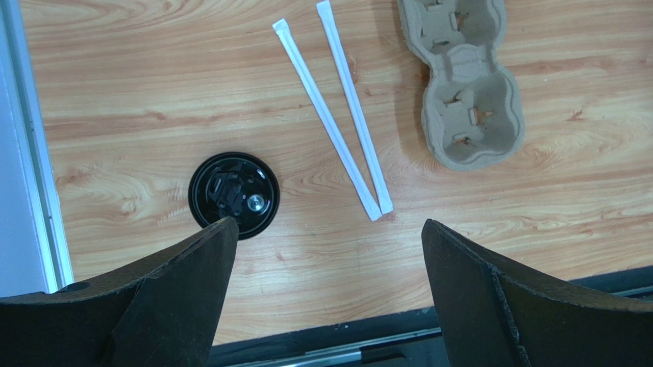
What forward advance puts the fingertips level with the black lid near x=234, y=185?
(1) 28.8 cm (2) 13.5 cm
2
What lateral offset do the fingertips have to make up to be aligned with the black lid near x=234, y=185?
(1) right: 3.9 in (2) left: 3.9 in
2
